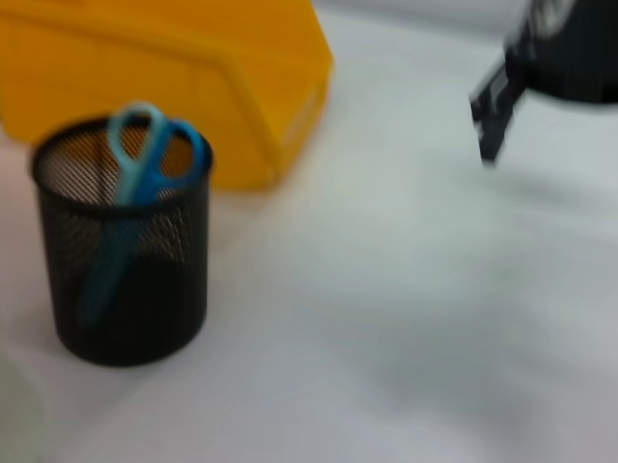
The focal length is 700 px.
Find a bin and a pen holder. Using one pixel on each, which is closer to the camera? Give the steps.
Bin: at (144, 48), depth ≈ 42.4 cm
Pen holder: at (125, 245), depth ≈ 31.2 cm
Depths: 31.2 < 42.4
Closer to the camera: pen holder
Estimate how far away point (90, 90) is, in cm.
45.6
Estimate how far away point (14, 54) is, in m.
0.456
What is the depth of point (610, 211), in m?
0.527
